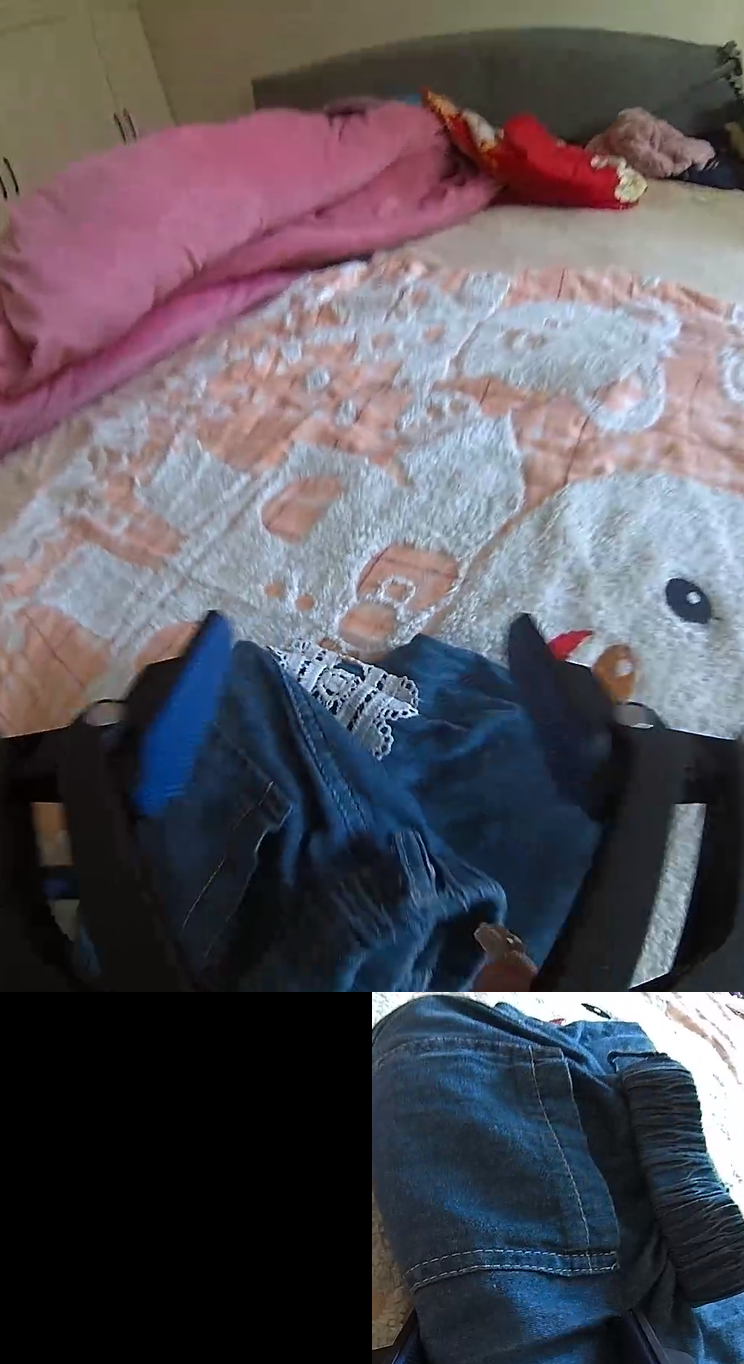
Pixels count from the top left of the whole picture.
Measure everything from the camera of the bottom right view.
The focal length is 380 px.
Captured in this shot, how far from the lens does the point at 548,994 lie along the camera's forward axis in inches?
12.54

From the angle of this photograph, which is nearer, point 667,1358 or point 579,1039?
point 667,1358

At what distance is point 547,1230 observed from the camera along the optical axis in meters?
0.12

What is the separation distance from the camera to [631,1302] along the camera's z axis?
11.7 centimetres

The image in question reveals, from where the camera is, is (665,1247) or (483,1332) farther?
(665,1247)

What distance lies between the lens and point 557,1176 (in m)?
0.13

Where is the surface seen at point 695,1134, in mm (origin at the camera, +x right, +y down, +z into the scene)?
(56, -19, 151)

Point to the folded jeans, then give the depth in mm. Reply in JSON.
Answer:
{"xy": [525, 1214], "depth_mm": 117}

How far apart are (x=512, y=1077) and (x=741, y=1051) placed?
1.286ft

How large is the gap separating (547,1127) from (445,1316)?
74 millimetres

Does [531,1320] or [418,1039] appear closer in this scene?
[531,1320]

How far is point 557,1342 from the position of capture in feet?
0.32

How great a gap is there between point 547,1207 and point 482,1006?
106 millimetres

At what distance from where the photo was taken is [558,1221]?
0.12 metres

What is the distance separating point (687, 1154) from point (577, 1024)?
11.8 centimetres

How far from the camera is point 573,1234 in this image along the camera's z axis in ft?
0.39

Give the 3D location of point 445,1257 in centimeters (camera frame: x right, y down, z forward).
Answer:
(-3.2, 2.2, 10.4)

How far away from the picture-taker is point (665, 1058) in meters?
0.17
